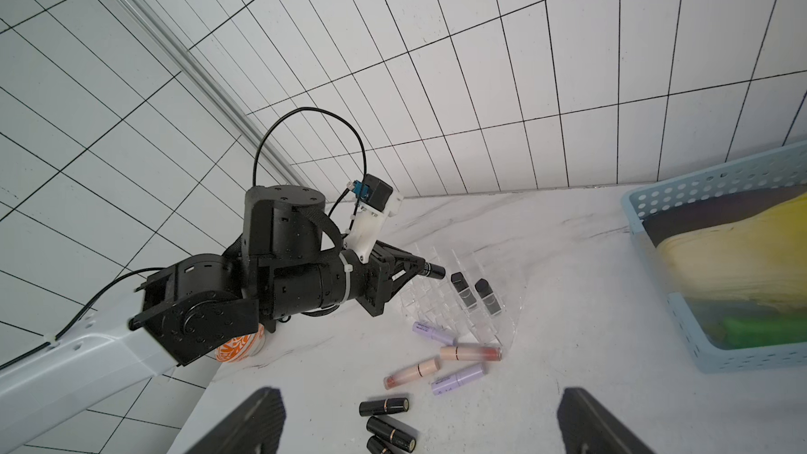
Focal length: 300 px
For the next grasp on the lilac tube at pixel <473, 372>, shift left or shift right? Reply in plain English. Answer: Right.
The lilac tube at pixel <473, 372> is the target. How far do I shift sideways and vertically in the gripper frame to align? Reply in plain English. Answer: Move 74 mm to the right and 277 mm down.
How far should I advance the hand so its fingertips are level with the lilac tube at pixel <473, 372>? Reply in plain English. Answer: 243 mm along the approach axis.
